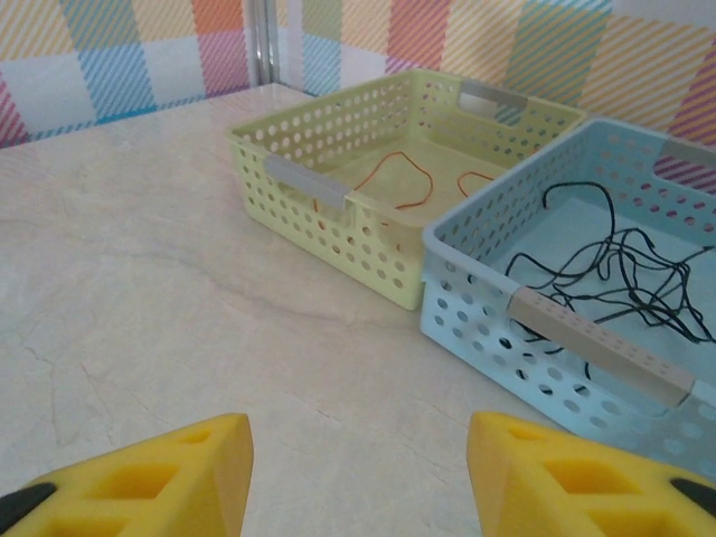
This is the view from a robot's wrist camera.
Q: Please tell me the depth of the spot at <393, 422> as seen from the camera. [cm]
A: around 25.2 centimetres
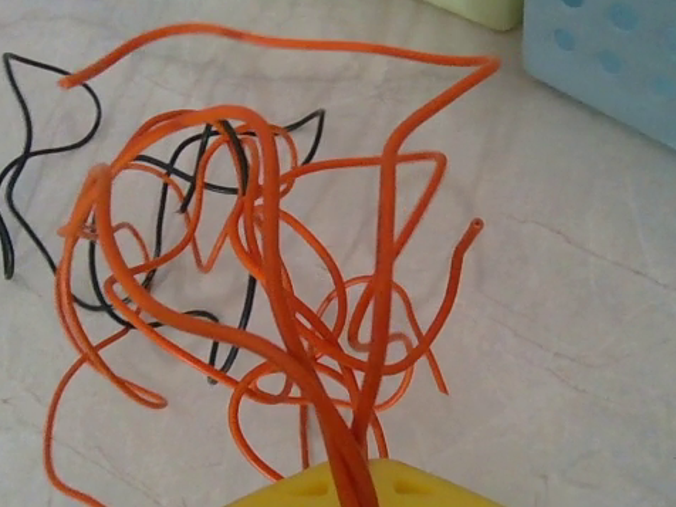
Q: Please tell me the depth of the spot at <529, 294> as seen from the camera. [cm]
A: around 15.1 centimetres
